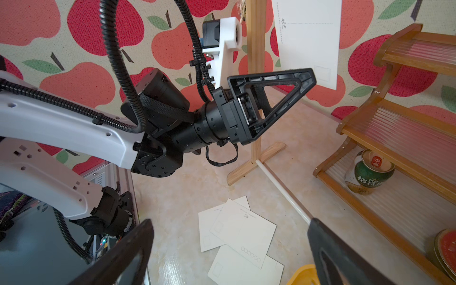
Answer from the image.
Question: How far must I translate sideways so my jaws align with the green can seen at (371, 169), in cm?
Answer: 28.5 right

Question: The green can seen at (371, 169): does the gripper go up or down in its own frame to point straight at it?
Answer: down

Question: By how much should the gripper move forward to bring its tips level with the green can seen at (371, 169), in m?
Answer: 0.201

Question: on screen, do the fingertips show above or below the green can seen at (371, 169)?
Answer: below

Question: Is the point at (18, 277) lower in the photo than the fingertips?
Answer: yes

